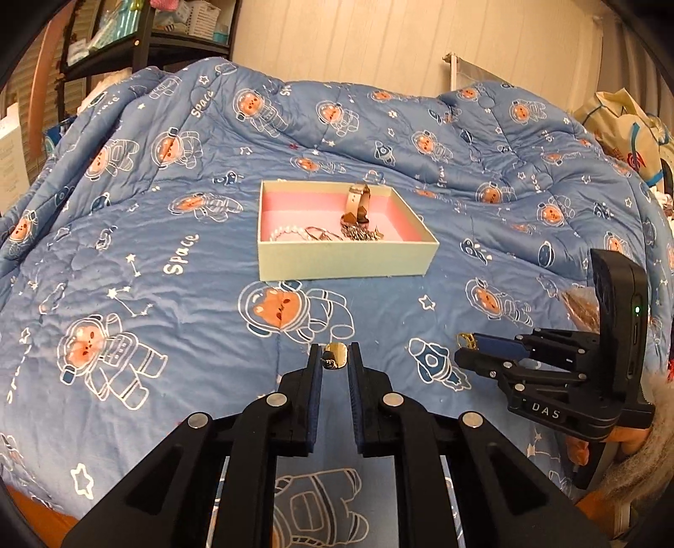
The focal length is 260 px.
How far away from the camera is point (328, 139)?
51.7cm

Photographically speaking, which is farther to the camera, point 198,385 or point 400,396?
point 198,385

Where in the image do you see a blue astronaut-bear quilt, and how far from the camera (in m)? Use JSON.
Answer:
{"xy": [168, 295], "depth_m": 0.214}

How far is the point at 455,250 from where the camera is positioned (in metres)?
0.362

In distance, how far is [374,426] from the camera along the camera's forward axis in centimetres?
7.1

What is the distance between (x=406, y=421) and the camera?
0.221 feet

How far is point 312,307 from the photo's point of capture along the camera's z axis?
0.793ft

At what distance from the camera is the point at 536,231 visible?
40.6cm

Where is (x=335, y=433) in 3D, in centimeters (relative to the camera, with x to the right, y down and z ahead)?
(-0.1, 10.1, 15.5)

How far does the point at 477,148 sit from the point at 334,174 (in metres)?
0.496

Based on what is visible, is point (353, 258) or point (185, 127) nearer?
point (353, 258)

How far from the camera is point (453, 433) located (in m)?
0.065

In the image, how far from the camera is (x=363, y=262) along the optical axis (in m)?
0.271

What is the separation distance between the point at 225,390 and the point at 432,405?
157 millimetres

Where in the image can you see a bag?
(623, 130)

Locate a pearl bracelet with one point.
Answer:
(289, 230)

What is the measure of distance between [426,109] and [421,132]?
0.280 ft

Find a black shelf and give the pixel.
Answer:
[139,38]

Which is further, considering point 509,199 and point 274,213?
point 509,199

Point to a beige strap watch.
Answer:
(358,207)

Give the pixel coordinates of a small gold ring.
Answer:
(334, 356)

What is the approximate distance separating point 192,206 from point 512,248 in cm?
54.0

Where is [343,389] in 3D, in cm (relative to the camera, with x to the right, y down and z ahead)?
(0.6, 7.9, 18.3)
